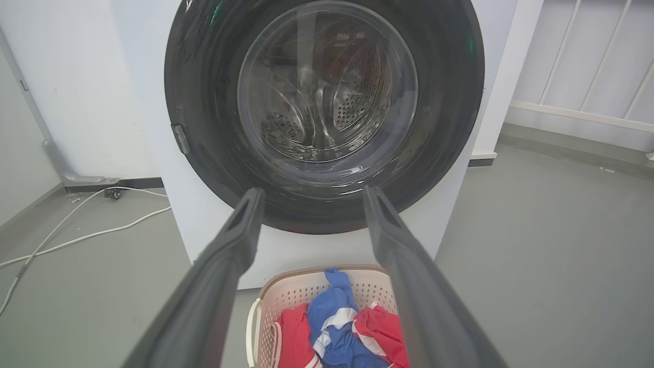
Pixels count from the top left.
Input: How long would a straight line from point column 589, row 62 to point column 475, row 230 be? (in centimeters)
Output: Straight line: 124.0 centimeters.
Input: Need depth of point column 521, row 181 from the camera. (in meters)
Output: About 1.129 meters.
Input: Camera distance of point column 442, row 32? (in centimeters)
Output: Approximately 35.2 centimeters.
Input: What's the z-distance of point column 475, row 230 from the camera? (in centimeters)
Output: Its depth is about 85.6 centimeters.
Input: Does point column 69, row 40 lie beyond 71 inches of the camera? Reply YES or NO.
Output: NO
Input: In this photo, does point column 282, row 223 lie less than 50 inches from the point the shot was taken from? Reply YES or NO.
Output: YES
